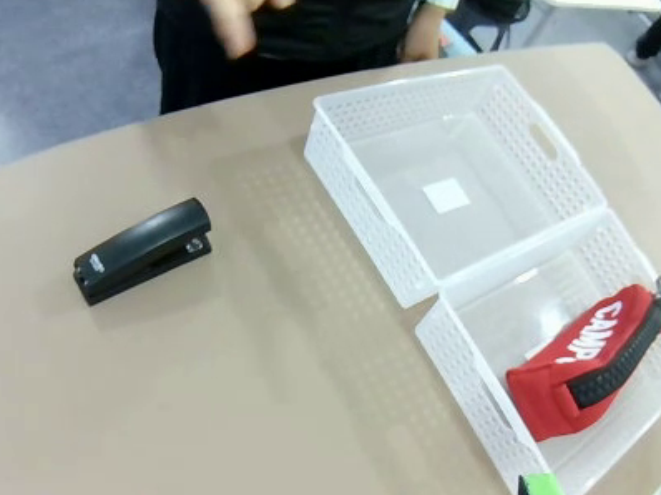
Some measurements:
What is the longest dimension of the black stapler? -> roughly 11.6 cm
